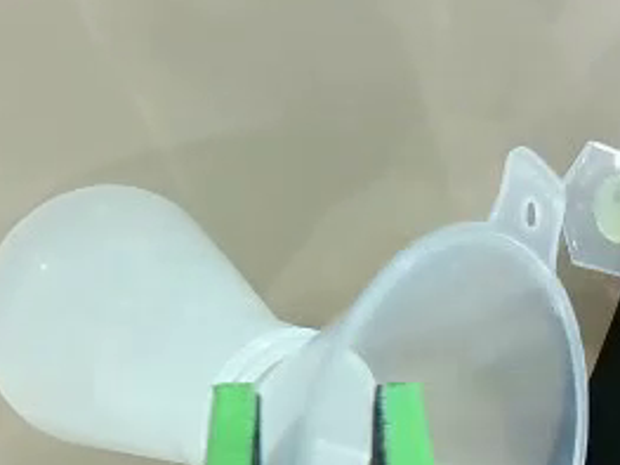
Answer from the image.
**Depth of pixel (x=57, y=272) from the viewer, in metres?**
0.334 m or so.

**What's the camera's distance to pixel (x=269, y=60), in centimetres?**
About 37.6 cm.

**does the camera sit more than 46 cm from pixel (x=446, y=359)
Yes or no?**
No

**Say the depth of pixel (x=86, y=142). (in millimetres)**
About 336 mm from the camera.

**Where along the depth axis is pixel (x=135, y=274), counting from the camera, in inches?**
It's about 13.8 in away.

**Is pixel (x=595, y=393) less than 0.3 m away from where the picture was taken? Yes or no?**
No

